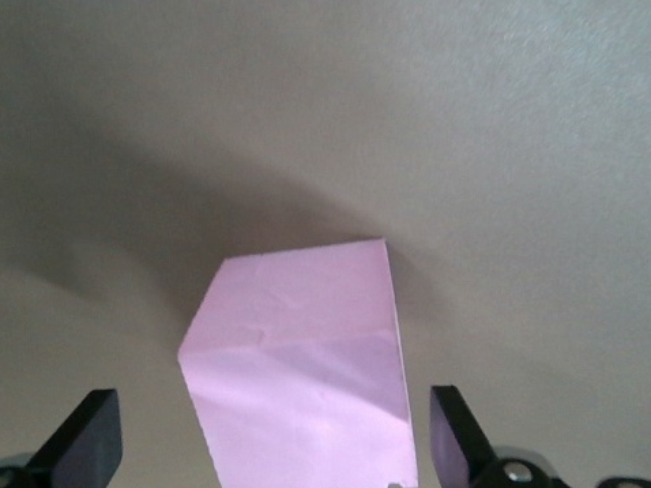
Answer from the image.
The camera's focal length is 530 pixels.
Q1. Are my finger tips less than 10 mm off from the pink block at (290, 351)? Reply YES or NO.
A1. NO

